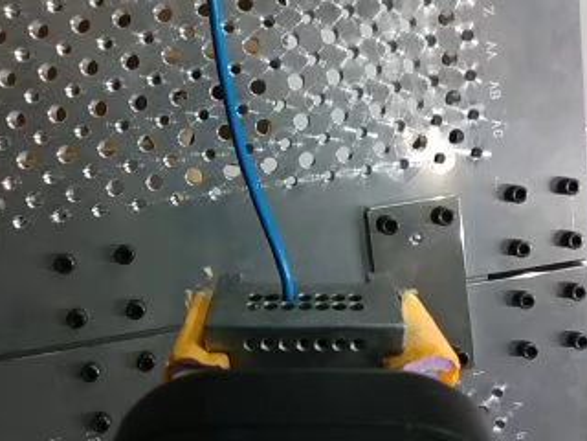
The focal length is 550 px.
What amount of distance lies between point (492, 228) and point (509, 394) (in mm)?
99

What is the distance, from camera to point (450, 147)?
295 mm

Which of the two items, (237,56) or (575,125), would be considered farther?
(575,125)

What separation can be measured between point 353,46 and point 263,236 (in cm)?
10.7

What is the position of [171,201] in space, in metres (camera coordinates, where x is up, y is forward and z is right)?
(0.010, 0.288, -0.063)

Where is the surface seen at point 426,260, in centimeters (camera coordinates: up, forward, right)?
(-2.1, 30.0, 7.2)

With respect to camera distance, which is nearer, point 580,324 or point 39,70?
point 39,70

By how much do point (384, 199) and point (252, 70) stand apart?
0.10 metres

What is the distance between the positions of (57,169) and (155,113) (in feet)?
0.19

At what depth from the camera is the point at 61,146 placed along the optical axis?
27.9cm

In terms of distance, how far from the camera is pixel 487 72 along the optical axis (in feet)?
0.95

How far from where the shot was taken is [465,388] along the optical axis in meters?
0.32

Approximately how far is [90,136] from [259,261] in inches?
4.19

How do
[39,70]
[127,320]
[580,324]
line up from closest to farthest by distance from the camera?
[39,70] < [127,320] < [580,324]

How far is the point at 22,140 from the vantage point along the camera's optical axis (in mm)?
277

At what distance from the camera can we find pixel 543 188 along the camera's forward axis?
11.94 inches

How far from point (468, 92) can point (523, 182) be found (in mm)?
58

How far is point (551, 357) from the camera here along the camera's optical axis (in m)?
0.32

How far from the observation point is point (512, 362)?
0.32 meters

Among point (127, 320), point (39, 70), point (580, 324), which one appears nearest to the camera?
point (39, 70)

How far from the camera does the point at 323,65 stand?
0.28 meters

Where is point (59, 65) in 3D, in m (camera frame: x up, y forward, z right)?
(0.075, 0.273, -0.114)

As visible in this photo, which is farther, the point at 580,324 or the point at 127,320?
the point at 580,324
